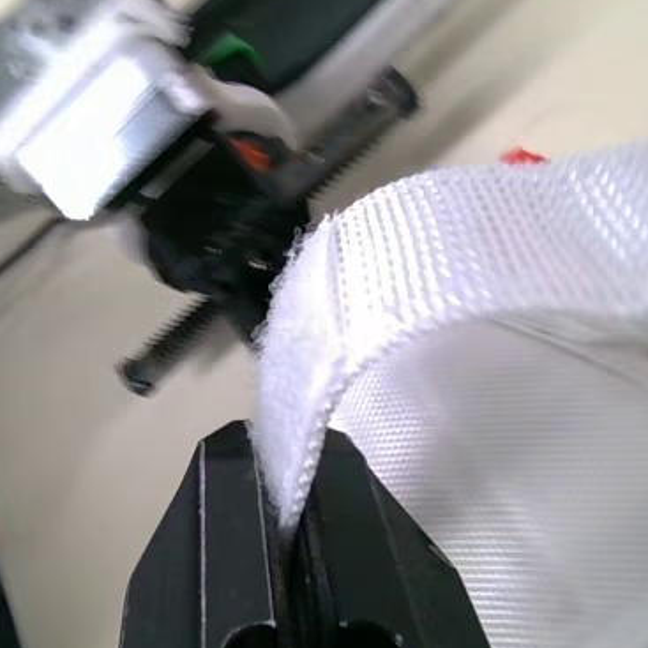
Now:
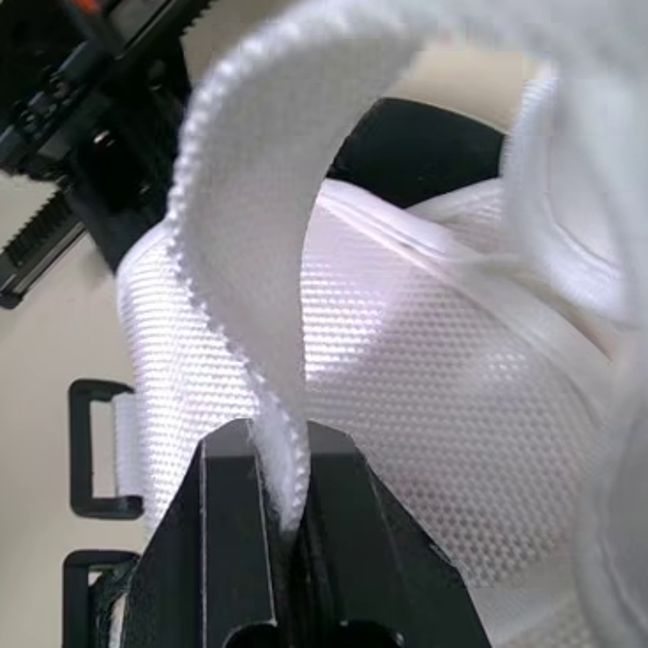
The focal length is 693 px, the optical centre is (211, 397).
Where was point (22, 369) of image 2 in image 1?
[136, 450]
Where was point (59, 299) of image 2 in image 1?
[172, 387]
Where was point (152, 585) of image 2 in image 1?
on the gripper
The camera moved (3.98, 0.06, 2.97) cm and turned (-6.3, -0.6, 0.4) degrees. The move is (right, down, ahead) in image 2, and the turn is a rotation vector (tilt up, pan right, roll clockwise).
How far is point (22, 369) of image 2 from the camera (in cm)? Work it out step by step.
In image 1: (136, 450)
Lens distortion: small
Corrected for the turn = (136, 450) rotated by (6.3, 0.6, -0.4) degrees = (144, 374)
Disparity in x = 144 - 22 = 122 px
Pixels from centre = 144 - 211 = -67 px
Depth = (focal length * move right - pixels from centre * move ahead) / disparity = (693 * 3.98 - (-67) * 2.97) / 122 = (2758.14 - (-198.99)) / 122 = 2957.13 / 122 = 24.2 cm
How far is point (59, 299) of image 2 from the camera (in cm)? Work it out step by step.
In image 1: (172, 387)
Lens distortion: small
Corrected for the turn = (172, 387) rotated by (6.3, 0.6, -0.4) degrees = (179, 311)
Disparity in x = 179 - 59 = 120 px
Pixels from centre = 179 - 211 = -32 px
Depth = (focal length * move right - pixels from centre * move ahead) / disparity = (693 * 3.98 - (-32) * 2.97) / 120 = (2758.14 - (-95.04)) / 120 = 2853.18 / 120 = 23.8 cm
